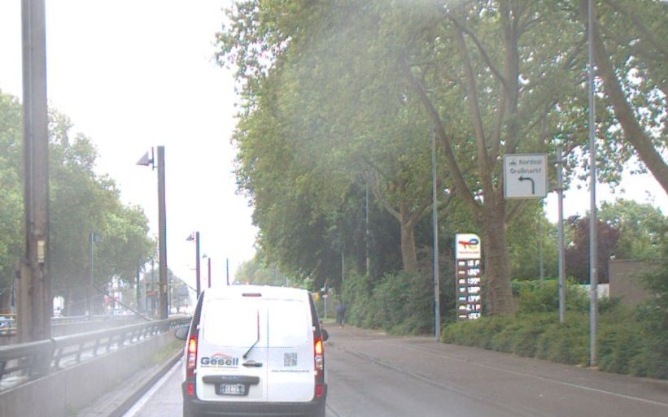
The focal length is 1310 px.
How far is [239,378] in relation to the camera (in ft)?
48.7

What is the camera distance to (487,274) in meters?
50.0

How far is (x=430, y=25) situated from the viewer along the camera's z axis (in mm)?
39809

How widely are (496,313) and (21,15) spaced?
118ft

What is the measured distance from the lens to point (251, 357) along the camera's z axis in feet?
48.9

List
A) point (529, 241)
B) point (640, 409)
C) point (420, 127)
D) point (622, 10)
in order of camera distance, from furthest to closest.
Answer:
point (529, 241)
point (420, 127)
point (622, 10)
point (640, 409)

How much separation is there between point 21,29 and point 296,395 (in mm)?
5200

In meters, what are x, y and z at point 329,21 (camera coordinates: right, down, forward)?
(-0.14, -5.00, 37.45)

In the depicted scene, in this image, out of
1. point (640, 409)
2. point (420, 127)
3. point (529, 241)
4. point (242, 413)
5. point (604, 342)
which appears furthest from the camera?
point (529, 241)

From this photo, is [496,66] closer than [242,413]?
No

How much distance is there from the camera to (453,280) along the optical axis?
215 ft

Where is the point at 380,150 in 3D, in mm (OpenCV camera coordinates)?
(2338, -2794, 67821)

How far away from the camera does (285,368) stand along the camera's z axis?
1492 centimetres

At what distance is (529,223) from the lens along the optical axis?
243ft

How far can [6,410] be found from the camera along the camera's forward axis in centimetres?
1172

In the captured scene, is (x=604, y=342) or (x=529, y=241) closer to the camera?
(x=604, y=342)

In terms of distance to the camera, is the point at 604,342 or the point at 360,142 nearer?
the point at 604,342

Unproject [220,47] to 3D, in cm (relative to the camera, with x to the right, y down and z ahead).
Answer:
(-430, -580, 5015)

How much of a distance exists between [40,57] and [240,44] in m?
35.1

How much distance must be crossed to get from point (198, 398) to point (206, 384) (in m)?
0.17

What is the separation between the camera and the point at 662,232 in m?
27.4

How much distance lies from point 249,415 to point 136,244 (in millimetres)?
2259

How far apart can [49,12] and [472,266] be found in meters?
40.7
